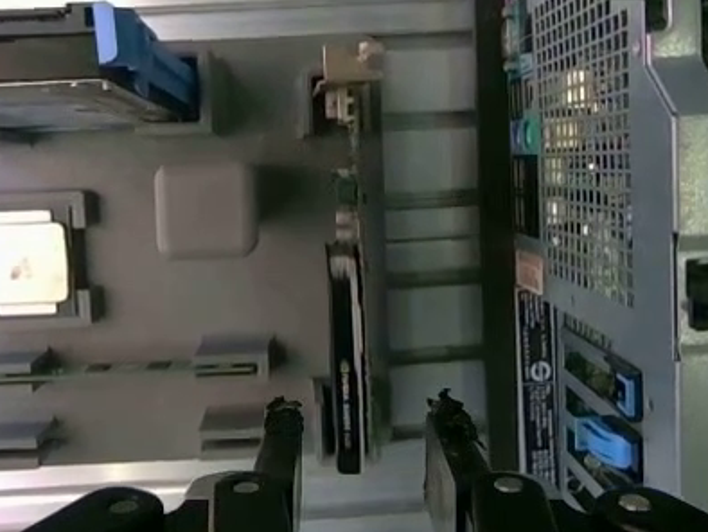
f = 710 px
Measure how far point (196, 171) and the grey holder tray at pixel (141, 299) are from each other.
about 0.161m

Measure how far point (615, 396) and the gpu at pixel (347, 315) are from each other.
about 0.100m

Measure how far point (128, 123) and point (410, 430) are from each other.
about 0.207m

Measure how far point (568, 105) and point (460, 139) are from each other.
about 0.093m

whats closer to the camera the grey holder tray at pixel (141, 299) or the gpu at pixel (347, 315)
the gpu

